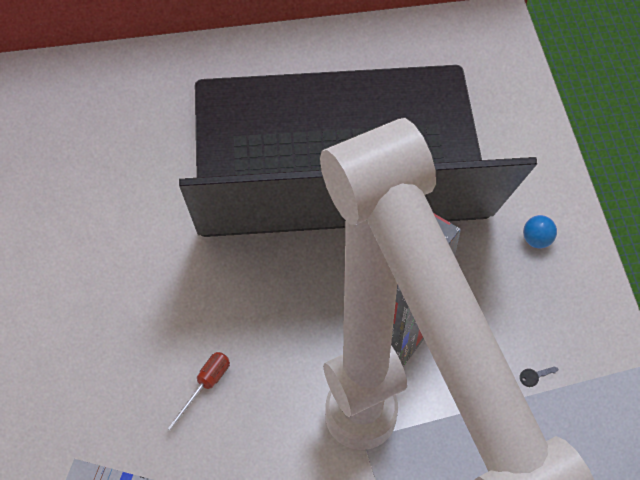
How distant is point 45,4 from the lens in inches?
52.22

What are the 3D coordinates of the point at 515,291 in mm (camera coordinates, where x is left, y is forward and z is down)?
(-230, 1192, 60)

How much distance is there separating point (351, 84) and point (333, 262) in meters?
0.269

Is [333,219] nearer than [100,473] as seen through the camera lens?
No

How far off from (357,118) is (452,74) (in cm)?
14.9

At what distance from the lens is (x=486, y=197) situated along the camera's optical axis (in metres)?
1.143

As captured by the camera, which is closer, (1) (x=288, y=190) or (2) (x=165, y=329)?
(1) (x=288, y=190)

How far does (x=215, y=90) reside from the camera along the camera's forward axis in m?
1.337

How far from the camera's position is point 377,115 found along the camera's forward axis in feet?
4.320

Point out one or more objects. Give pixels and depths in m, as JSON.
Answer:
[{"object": "screwdriver", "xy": [206, 379], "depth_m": 1.106}, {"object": "key", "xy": [534, 375], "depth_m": 1.131}]

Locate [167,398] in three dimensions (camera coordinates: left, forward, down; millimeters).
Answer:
(168, 1117, 174)

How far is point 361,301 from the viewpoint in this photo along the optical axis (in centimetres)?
85.2

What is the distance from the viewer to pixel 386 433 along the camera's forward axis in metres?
1.066

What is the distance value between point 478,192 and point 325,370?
268mm

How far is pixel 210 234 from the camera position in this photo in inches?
48.11

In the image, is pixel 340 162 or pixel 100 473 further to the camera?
pixel 100 473

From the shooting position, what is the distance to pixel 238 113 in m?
1.317

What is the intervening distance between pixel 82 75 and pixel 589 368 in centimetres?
75.6
